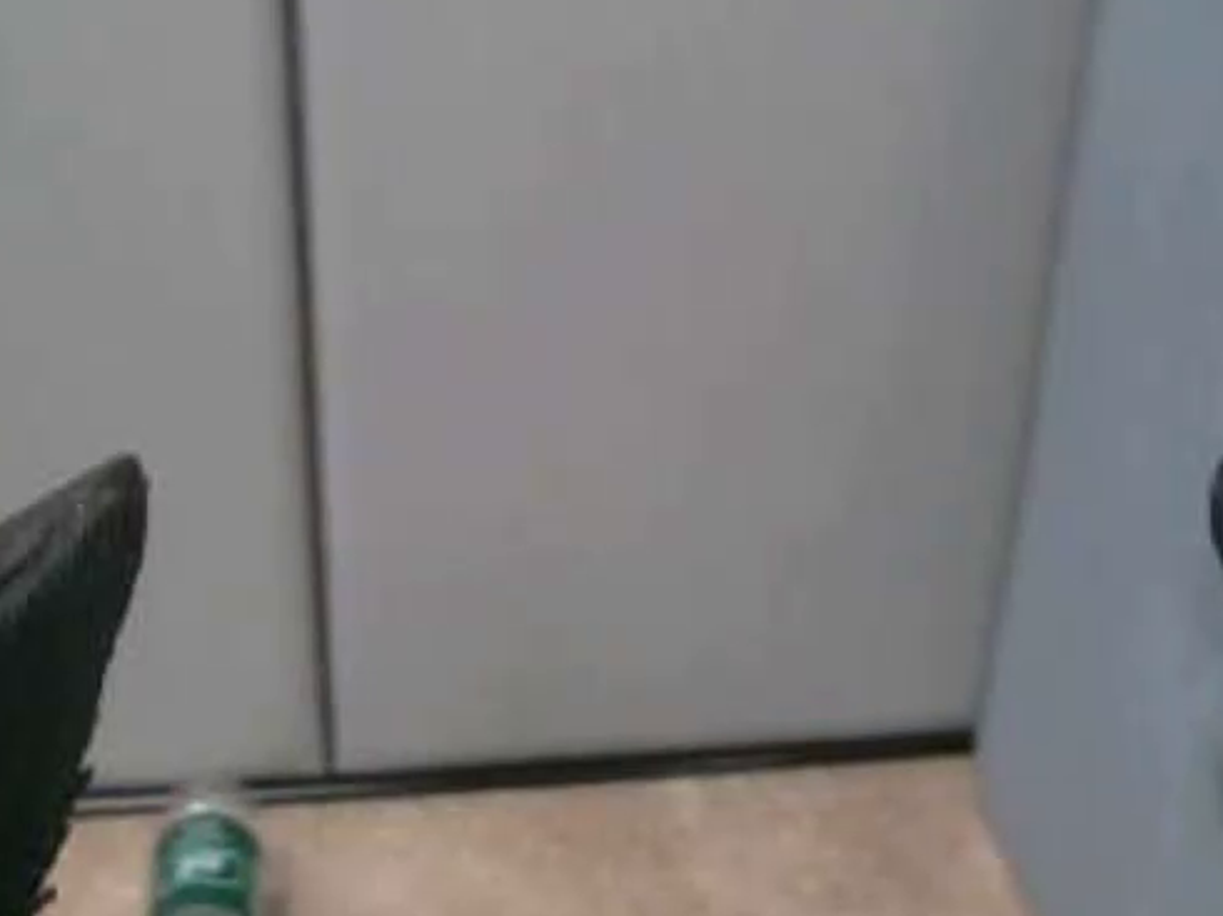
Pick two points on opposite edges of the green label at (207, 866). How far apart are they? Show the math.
Actual size ≈ 5.0 cm
Opposite edges: (155, 866), (258, 866)
Apparent size = 258 - 155 = 103 px
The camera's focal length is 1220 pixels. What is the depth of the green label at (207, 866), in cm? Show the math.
Distance from the camera = focal length × actual size / apparent size = 1220 × 5.0 / 103 = 59.2 cm
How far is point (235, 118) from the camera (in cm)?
57.7
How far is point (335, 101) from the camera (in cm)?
57.8
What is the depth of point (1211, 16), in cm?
51.0
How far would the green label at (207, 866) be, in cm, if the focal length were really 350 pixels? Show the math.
Distance from the camera = focal length × actual size / apparent size = 350 × 5.0 / 103 = 17.0 cm
